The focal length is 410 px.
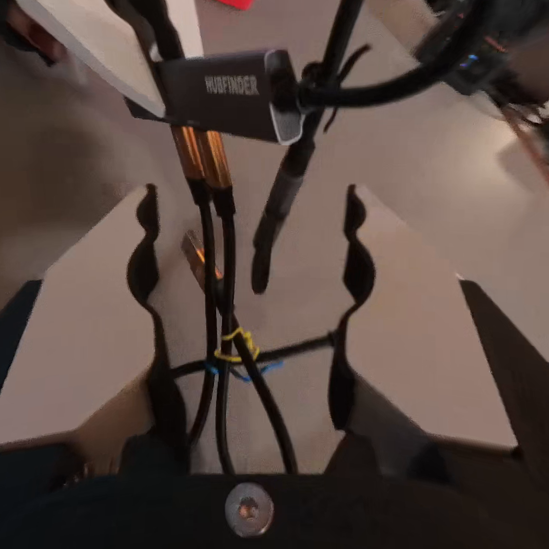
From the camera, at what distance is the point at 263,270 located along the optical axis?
0.538 feet

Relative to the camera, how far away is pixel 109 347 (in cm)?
7.7

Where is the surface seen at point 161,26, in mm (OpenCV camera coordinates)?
(-40, -88, 134)

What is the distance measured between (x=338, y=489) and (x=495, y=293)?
0.307m

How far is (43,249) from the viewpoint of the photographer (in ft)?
0.636

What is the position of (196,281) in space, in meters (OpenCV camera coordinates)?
(-0.039, 0.002, 0.201)

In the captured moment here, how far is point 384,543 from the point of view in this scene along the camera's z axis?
5.2cm

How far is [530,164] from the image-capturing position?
41.9 cm

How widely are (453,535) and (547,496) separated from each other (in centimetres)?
1.7

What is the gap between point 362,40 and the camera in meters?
0.381

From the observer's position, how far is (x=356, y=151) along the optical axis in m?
0.317

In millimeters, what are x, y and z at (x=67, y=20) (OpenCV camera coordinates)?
(-67, -82, 120)

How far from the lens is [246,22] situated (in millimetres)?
318

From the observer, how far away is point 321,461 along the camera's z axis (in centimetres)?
22.0
